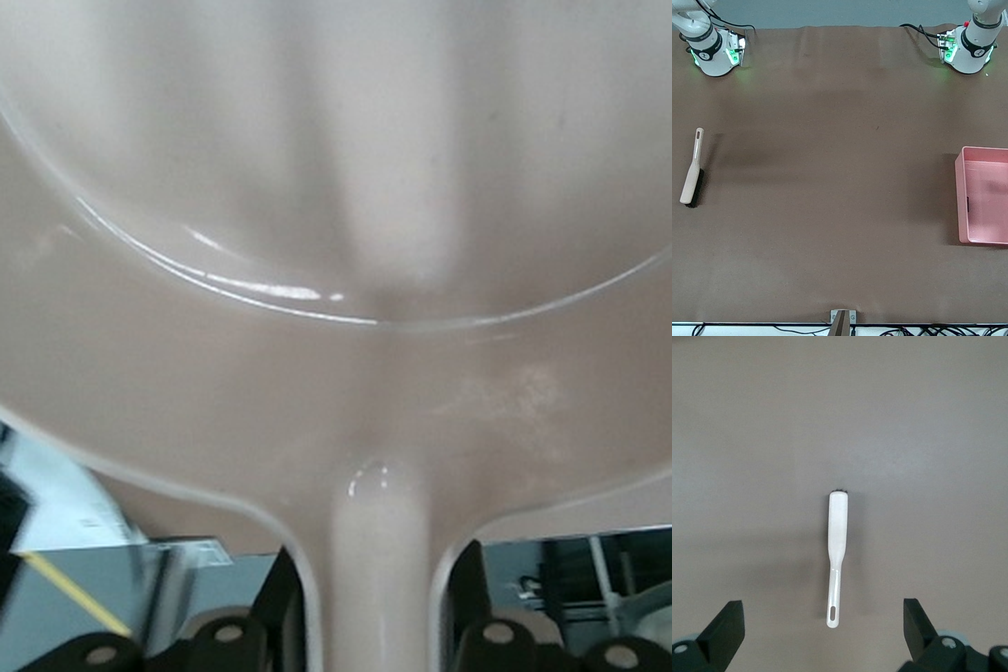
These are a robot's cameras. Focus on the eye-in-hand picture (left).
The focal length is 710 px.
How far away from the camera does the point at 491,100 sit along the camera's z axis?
0.162 m

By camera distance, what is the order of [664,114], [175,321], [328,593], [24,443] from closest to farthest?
[328,593]
[664,114]
[175,321]
[24,443]

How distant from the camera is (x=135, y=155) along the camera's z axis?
17.7cm

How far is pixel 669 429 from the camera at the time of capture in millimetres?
133

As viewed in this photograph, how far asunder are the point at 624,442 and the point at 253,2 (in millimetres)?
125

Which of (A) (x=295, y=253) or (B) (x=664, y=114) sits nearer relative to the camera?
(B) (x=664, y=114)

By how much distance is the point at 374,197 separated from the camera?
176 mm

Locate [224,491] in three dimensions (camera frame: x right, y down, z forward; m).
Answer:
(-0.022, 0.031, 0.144)

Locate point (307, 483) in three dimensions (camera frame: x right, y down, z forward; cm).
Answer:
(-0.6, 3.1, 14.8)

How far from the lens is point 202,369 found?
168mm

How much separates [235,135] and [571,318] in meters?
0.094

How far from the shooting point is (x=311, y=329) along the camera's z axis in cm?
18.4

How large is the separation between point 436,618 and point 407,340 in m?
0.071

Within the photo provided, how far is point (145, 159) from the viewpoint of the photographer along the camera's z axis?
0.177 metres

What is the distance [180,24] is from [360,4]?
4.1 cm

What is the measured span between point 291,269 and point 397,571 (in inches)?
3.29

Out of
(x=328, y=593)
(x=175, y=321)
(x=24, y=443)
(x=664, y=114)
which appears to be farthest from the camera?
(x=24, y=443)

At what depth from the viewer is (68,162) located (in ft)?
0.576

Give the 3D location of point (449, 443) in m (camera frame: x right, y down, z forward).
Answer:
(0.025, 0.024, 0.155)

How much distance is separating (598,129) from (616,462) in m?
0.078

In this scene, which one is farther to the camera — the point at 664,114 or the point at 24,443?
the point at 24,443

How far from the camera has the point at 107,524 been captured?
673 mm

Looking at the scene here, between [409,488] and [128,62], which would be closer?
[409,488]
